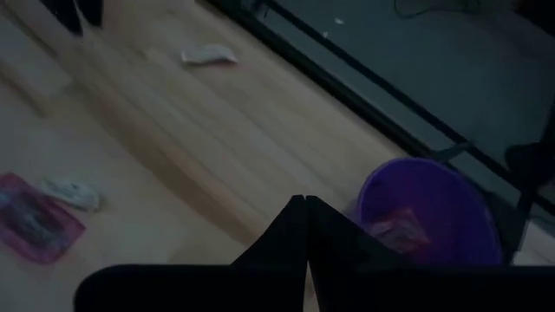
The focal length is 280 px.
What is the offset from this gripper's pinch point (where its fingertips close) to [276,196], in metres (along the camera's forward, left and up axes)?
(0.260, 0.015, -0.031)

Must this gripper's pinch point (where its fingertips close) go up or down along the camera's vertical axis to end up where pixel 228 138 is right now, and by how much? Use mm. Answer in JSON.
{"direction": "up", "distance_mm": 47}

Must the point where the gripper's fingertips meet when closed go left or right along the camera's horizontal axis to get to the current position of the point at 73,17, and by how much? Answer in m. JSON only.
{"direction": "left", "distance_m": 0.185}

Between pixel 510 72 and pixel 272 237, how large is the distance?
2461 mm

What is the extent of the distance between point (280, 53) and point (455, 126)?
1501 mm

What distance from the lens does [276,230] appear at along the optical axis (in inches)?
2.93

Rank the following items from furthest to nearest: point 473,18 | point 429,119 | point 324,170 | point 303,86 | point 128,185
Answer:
point 473,18, point 429,119, point 303,86, point 324,170, point 128,185

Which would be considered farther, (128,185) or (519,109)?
(519,109)

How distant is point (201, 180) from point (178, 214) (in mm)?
50

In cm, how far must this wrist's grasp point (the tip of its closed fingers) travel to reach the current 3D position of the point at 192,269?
7.8

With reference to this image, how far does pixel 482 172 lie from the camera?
149.0 cm

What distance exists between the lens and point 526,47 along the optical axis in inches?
80.04

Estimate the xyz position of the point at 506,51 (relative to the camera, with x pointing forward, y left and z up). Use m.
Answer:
(1.972, -1.601, 0.755)

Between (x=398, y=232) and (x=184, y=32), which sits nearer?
(x=398, y=232)

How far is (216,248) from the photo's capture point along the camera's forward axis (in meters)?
0.329

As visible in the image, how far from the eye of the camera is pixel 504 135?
163.2 cm

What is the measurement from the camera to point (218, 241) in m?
0.333

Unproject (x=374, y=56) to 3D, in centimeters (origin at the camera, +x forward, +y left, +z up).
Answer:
(170.7, -57.2, 61.8)

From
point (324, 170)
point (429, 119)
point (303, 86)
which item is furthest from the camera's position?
point (429, 119)

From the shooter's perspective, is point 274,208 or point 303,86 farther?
point 303,86

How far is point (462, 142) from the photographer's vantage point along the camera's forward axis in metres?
1.555

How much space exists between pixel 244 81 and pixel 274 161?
0.141m

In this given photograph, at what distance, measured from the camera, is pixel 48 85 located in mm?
373

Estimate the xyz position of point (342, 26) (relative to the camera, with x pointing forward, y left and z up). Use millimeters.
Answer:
(1777, -399, 835)

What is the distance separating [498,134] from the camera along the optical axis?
5.337 feet

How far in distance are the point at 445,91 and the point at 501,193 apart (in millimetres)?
653

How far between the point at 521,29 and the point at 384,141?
8.351 feet
